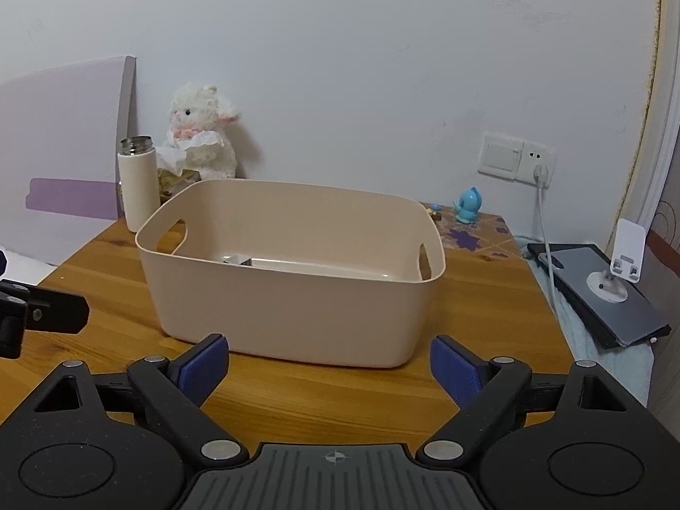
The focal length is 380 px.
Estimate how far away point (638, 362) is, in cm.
49.6
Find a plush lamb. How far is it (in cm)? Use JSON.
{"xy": [202, 131], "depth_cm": 66.1}
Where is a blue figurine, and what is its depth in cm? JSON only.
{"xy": [468, 205], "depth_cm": 68.7}
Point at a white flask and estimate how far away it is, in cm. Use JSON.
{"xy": [137, 188], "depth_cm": 52.7}
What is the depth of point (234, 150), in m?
0.78
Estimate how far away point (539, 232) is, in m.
0.77
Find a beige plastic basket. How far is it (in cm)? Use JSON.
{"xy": [286, 317], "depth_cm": 32.1}
